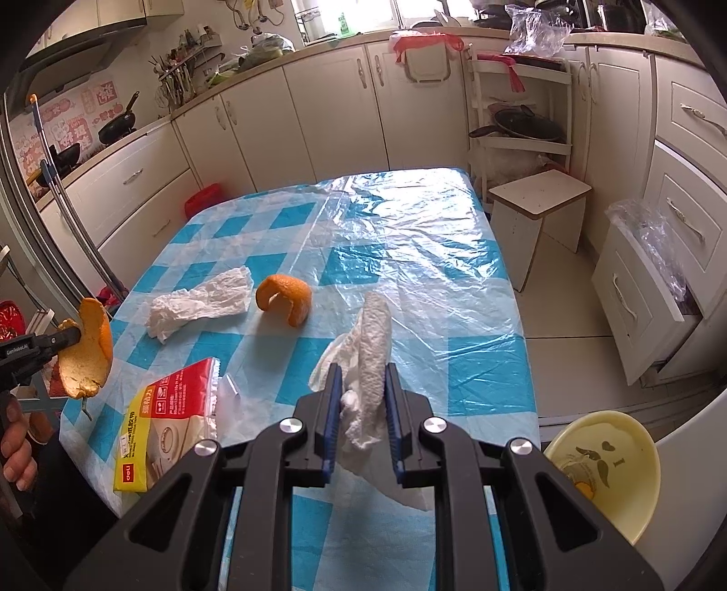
- So how far away from us is the point at 527,374 in this picture? Give it in m.
- 0.148m
- In terms of distance to the camera, which is greater: the crumpled white tissue at 370,363 or the point at 284,108? Not visible? Then just say N/A.
- The point at 284,108
- Give the depth of the red-and-yellow packet relative to the camera. Give it in m. Not visible? Then just say N/A.
- 0.150m
